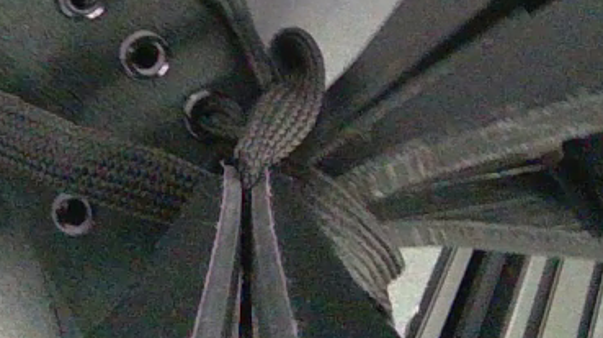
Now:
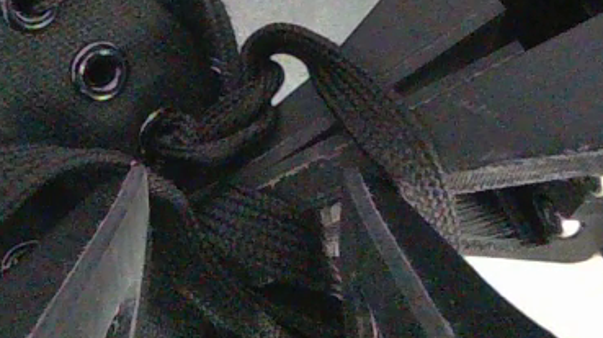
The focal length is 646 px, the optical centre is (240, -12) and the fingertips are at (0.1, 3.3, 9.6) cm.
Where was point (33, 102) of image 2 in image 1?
[85, 76]
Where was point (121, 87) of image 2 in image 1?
[164, 70]
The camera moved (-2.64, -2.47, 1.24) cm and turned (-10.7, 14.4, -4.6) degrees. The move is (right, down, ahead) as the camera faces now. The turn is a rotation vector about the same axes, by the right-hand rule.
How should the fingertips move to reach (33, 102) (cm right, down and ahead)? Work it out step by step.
Match in image 1: (85, 76)
Lens distortion: small
Corrected for the turn = (85, 76) rotated by (10.7, -14.4, 4.6) degrees = (-103, -64)
Disparity in y = -64 − 102 = -166 px
Pixels from centre = -64 − (-12) = -52 px
Depth = (focal length × move down − pixels from centre × move ahead) / disparity = (646 × (-2.47) − (-52) × 1.24) / (-166) = (-1595.62 − (-64.48)) / (-166) = -1531.14 / (-166) = 9.2 cm
Right of the camera = (x − centre x) × depth / focal length = (33 − 240) × 9.2 / 646 = -2.9 cm
Down from the camera = (y − centre y) × depth / focal length = (102 − (-12)) × 9.2 / 646 = 1.6 cm
From the fingertips = (right, down, depth) − fingertips = (-2.9, 1.6, 9.2) − (0.1, 3.3, 9.6) = (-3.0, -1.7, -0.4) cm
Between the fingers? maybe
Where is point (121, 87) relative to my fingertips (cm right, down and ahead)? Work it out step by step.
Match in image 1: (164, 70)
Lens distortion: small
Corrected for the turn = (164, 70) rotated by (10.7, -14.4, 4.6) degrees = (-11, -64)
Disparity in y = -64 − 87 = -151 px
Pixels from centre = -64 − (-12) = -52 px
Depth = (focal length × move down − pixels from centre × move ahead) / disparity = (646 × (-2.47) − (-52) × 1.24) / (-151) = (-1595.62 − (-64.48)) / (-151) = -1531.14 / (-151) = 10.1 cm
Right of the camera = (x − centre x) × depth / focal length = (121 − 240) × 10.1 / 646 = -1.9 cm
Down from the camera = (y − centre y) × depth / focal length = (87 − (-12)) × 10.1 / 646 = 1.5 cm
From the fingertips = (right, down, depth) − fingertips = (-1.9, 1.5, 10.1) − (0.1, 3.3, 9.6) = (-2.0, -1.8, 0.5) cm
Between the fingers? maybe
